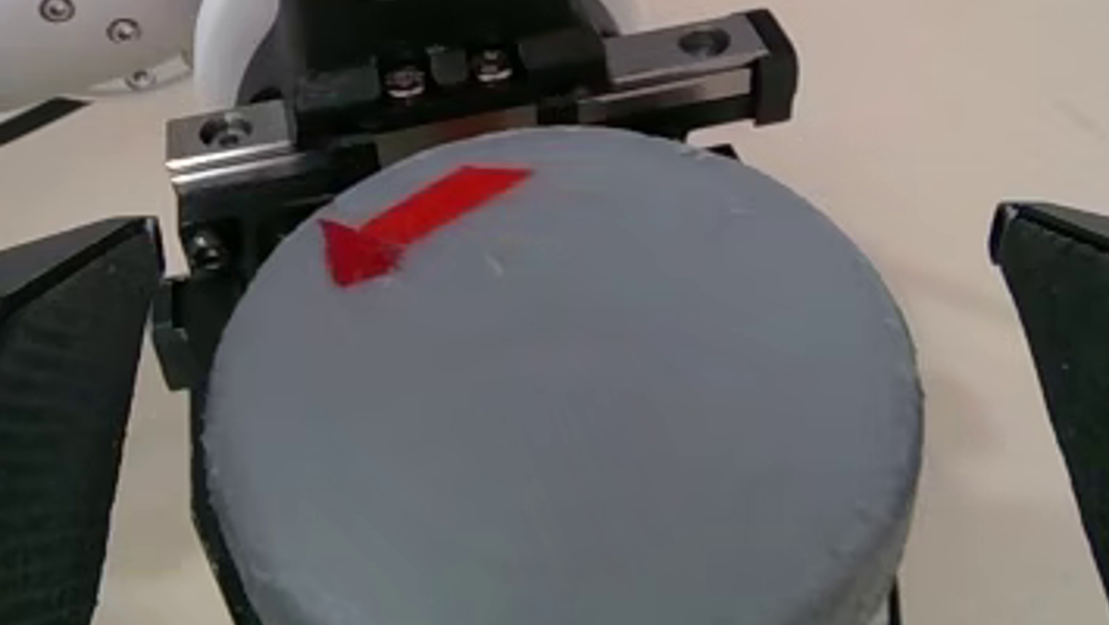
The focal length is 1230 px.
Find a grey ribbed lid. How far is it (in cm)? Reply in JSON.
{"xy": [563, 485], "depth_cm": 6.7}
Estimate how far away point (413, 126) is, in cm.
13.0
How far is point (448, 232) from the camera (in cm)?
8.5
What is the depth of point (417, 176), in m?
0.096
